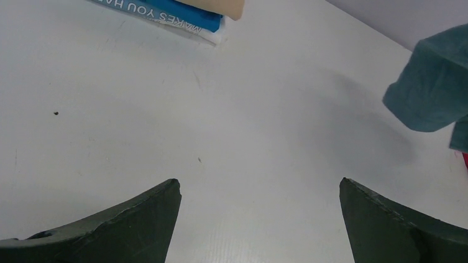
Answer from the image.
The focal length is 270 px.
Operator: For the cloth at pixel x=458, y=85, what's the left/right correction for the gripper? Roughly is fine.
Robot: Right 22 centimeters.
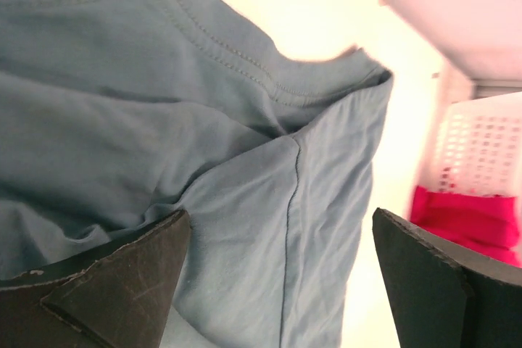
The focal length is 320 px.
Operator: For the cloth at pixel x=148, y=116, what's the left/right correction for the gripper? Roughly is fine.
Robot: Left 6 centimeters.
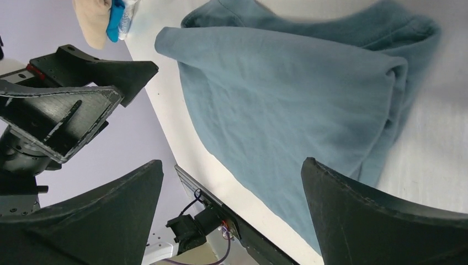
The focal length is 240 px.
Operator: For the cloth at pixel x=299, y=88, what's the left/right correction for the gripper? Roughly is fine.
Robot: Right 6 centimeters.
